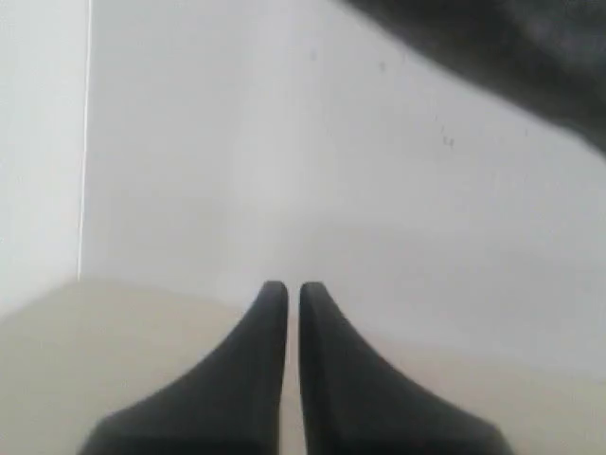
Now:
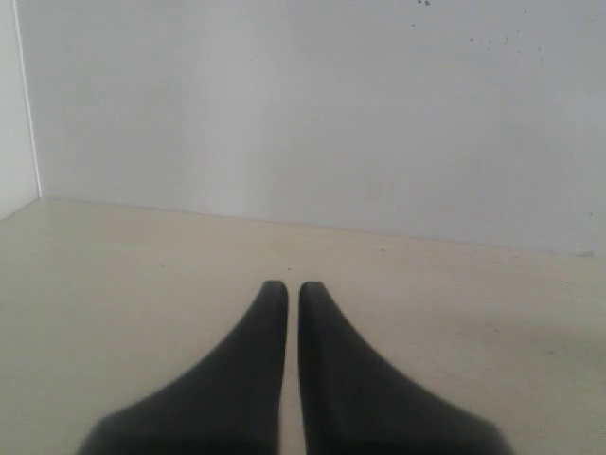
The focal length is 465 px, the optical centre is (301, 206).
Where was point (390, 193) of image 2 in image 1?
[410, 309]
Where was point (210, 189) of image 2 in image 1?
[237, 288]
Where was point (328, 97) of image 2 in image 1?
[355, 215]
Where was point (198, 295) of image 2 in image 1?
hidden
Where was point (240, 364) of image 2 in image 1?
on the gripper
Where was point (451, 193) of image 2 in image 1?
[470, 315]
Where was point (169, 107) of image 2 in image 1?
[209, 211]
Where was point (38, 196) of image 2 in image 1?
[77, 277]
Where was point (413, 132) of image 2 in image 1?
[434, 254]
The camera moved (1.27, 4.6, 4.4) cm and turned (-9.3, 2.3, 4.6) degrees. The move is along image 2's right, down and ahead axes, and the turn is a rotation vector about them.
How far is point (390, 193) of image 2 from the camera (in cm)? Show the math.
Match in image 1: (410, 309)
Lens distortion: small
Corrected for the turn = (410, 309) rotated by (9.3, -2.3, -4.6) degrees = (393, 223)
Disparity in y = 223 - 193 = 30 px
Pixels from centre = 223 - 206 = 17 px
Depth = (focal length · move down - pixels from centre · move ahead) / disparity = (465 · 4.6 - 17 · 4.4) / 30 = (2139 - 74.8) / 30 = 2064.2 / 30 = 68.8 cm
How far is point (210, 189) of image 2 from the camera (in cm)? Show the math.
Match in image 1: (237, 288)
Lens distortion: small
Corrected for the turn = (237, 288) rotated by (9.3, -2.3, -4.6) degrees = (223, 218)
Disparity in y = 218 - 189 = 29 px
Pixels from centre = 218 - 206 = 12 px
Depth = (focal length · move down - pixels from centre · move ahead) / disparity = (465 · 4.6 - 12 · 4.4) / 29 = (2139 - 52.8) / 29 = 2086.2 / 29 = 71.9 cm
